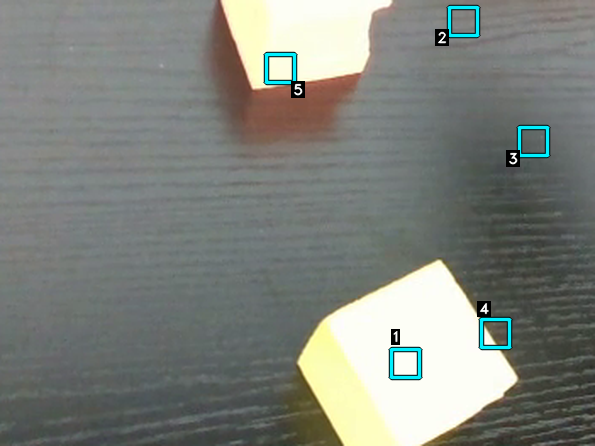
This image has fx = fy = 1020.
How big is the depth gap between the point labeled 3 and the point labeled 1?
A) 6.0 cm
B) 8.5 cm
B
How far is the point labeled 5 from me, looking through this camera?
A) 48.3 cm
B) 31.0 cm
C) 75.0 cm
B
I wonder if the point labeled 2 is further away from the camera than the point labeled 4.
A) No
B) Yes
B
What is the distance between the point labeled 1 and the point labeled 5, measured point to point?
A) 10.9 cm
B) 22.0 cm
A
